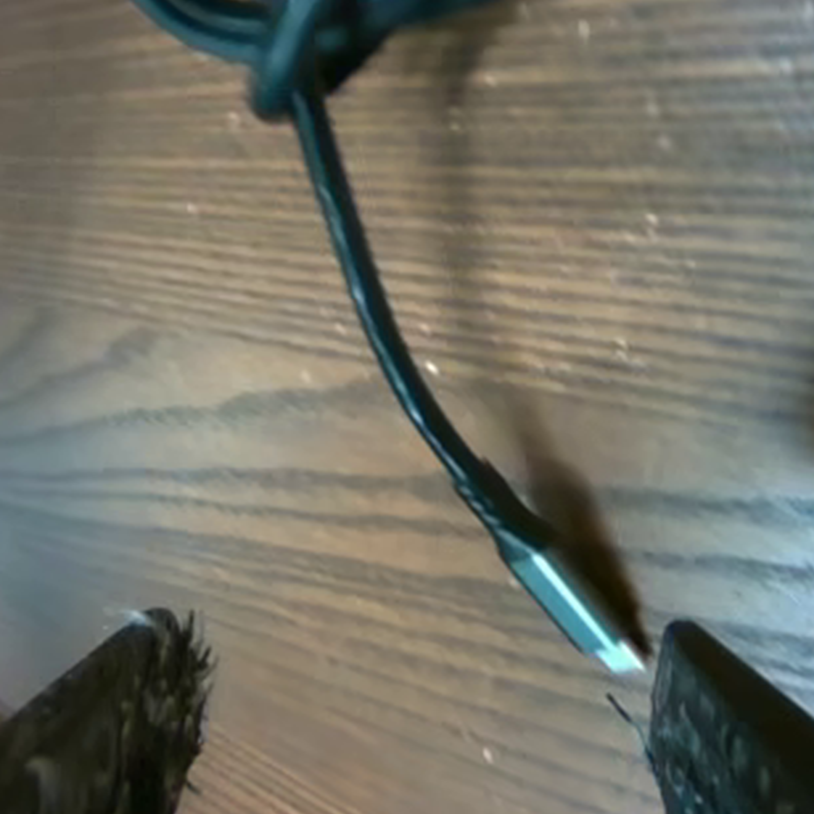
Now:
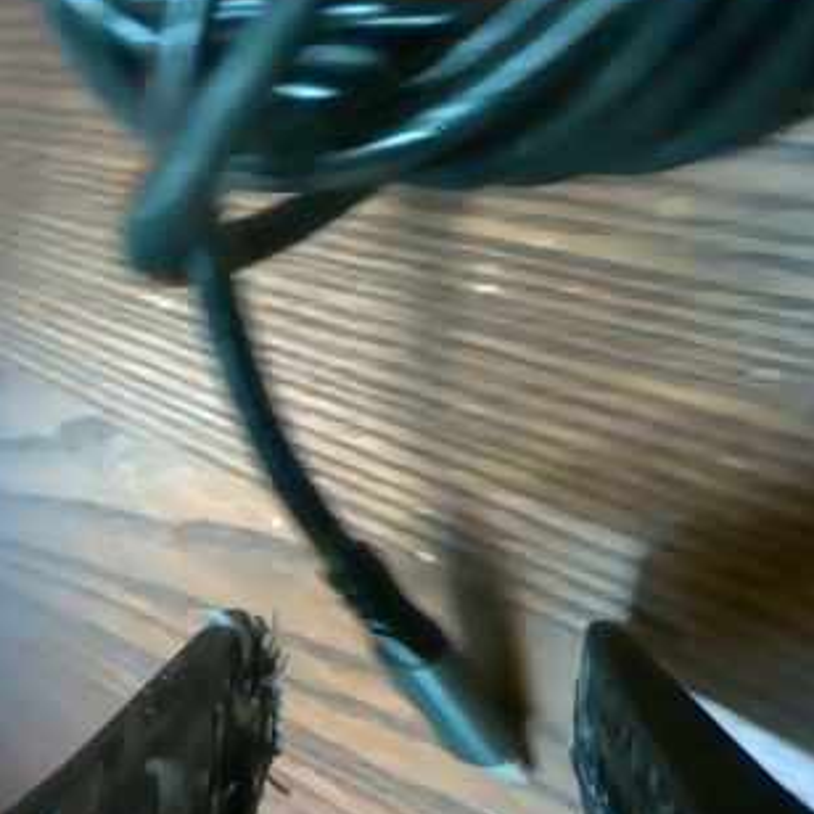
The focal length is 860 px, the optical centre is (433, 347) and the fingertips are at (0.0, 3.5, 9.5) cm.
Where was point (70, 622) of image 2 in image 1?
[130, 532]
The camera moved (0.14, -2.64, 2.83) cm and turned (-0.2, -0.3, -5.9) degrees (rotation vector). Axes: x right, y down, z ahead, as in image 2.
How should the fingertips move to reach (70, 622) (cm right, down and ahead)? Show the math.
Match in image 1: (130, 532)
Lens distortion: small
Without the rotation = (130, 532) rotated by (0.2, 0.3, 5.9) degrees = (118, 497)
Shift in y = 497 - 622 = -125 px
Pixels from centre = 497 - 347 = 150 px
Depth = (focal length * move down - pixels from centre * move ahead) / shift = (860 * (-2.64) - 150 * 2.83) / (-125) = (-2270.4 - 424.5) / (-125) = -2694.9 / (-125) = 21.6 cm
Right of the camera = (x - centre x) * depth / focal length = (70 - 433) * 21.6 / 860 = -9.1 cm
Down from the camera = (y - centre y) * depth / focal length = (622 - 347) * 21.6 / 860 = 6.9 cm
From the fingertips = (right, down, depth) - fingertips = (-9.1, 6.9, 21.6) - (0.0, 3.5, 9.5) = (-9.1, 3.4, 12.1) cm
Between the fingers? no
